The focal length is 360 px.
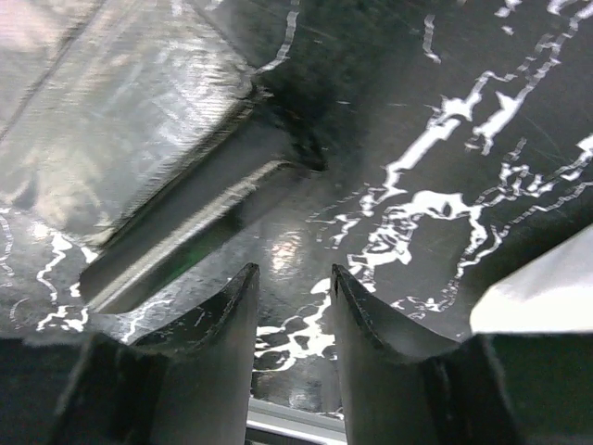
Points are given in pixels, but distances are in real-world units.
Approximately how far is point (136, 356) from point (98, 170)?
12.1cm

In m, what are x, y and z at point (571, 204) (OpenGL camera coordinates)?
(0.111, 0.009, -0.147)

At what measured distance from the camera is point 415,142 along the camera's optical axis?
0.427ft

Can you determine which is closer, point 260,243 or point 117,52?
point 117,52

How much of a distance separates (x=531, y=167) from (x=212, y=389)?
0.443 feet

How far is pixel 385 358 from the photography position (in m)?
0.058

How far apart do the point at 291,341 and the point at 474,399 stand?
0.193 m

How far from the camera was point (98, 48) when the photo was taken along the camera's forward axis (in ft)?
0.362

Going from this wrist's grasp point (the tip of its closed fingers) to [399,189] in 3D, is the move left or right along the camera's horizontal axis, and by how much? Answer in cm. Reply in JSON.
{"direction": "right", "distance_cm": 4.1}

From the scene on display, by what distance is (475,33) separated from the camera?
10.6 centimetres

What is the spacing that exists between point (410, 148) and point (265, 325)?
0.427 ft

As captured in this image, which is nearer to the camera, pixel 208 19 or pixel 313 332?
pixel 208 19

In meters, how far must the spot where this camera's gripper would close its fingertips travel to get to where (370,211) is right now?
0.040

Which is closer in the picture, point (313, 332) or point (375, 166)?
point (375, 166)

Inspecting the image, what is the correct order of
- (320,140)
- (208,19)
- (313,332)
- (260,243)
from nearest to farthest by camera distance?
(208,19) < (320,140) < (260,243) < (313,332)

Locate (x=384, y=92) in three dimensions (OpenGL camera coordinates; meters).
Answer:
(0.027, 0.044, -0.118)

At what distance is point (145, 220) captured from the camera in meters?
0.151

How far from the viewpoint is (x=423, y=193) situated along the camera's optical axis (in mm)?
145

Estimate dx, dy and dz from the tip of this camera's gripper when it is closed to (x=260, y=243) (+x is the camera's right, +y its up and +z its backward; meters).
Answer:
(-0.016, 0.012, -0.016)

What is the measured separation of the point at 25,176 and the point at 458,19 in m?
0.164

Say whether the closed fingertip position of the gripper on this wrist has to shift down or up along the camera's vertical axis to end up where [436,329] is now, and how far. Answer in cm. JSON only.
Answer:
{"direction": "down", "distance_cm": 4.0}

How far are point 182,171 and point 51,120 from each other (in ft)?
0.154

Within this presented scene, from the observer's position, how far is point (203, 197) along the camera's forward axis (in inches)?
5.40

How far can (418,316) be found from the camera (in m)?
0.201

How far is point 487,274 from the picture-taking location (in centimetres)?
17.7

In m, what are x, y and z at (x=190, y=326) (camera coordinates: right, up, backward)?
(-0.026, -0.023, -0.084)

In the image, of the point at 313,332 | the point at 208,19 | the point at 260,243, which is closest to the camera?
the point at 208,19
